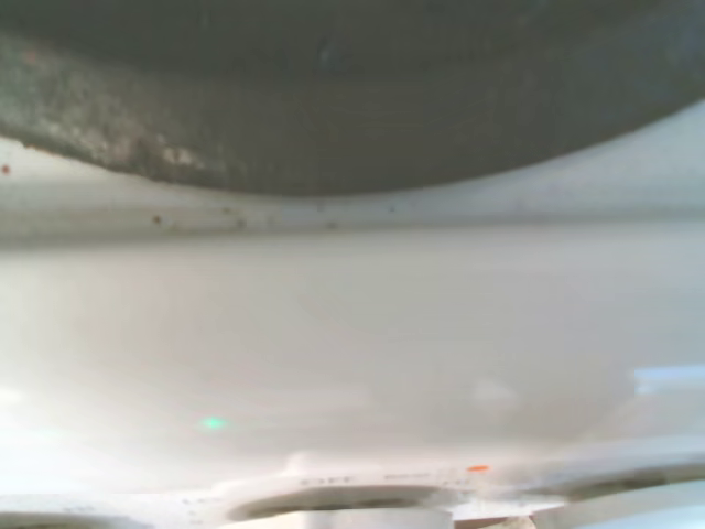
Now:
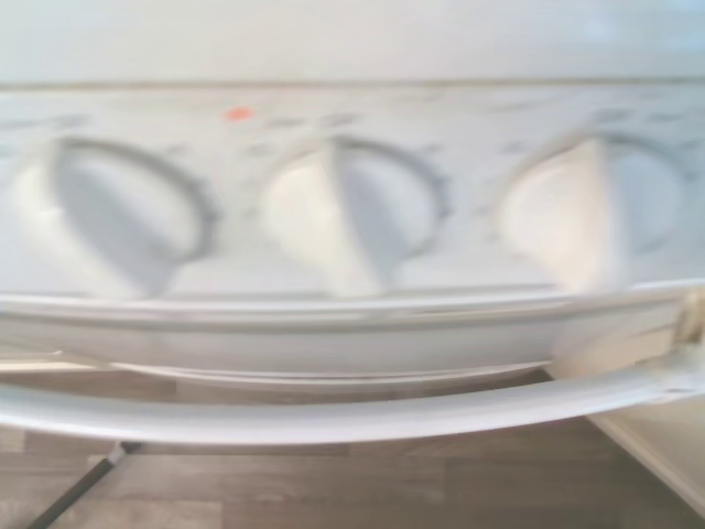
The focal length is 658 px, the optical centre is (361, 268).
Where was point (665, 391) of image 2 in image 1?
out of view
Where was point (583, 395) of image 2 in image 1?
out of view
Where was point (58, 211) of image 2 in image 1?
out of view
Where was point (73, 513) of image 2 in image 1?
out of view
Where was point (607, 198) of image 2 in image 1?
out of view
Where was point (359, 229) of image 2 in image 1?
out of view
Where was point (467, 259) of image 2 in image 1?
out of view
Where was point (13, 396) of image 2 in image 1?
out of view
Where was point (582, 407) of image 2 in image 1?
out of view
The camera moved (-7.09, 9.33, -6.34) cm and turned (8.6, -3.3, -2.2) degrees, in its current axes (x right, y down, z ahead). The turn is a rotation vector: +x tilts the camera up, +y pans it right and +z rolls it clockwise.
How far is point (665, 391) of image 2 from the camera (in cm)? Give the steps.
Same point in image 1: out of view, so can't triangulate
Depth: about 26.8 cm
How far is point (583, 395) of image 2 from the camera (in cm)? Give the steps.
Same point in image 1: out of view, so can't triangulate
Depth: about 26.5 cm
